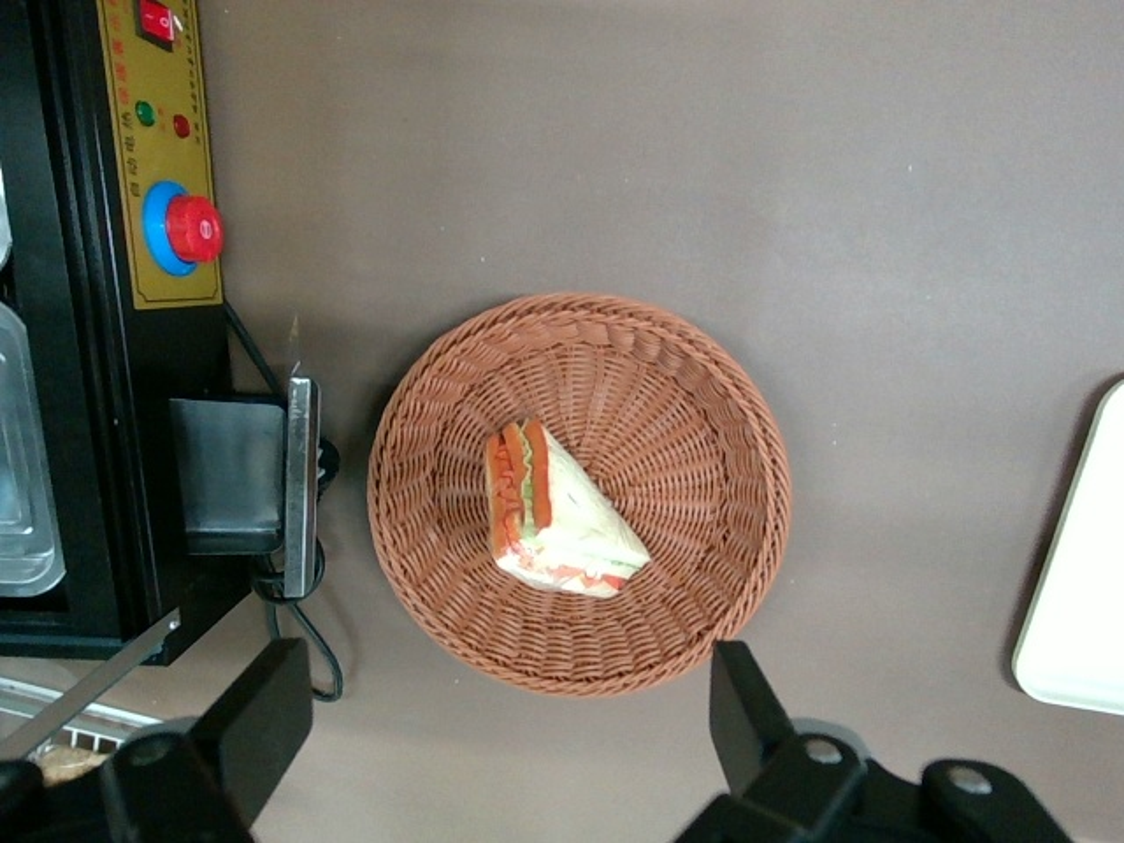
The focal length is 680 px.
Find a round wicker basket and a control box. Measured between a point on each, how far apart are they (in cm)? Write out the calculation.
Round wicker basket: at (703, 422), depth: about 49.6 cm
Control box: at (160, 157), depth: about 41.9 cm
Gap across the image: about 38.7 cm
Depth gap = 49.6 - 41.9 = 7.7 cm
Total distance = sqrt(gap across the image^2 + depth gap^2) = sqrt(38.7^2 + 7.7^2) = 39.5 cm
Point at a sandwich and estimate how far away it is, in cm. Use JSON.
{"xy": [554, 518], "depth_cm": 39.8}
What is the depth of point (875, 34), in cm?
44.7
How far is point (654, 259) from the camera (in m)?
0.485
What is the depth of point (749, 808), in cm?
8.5
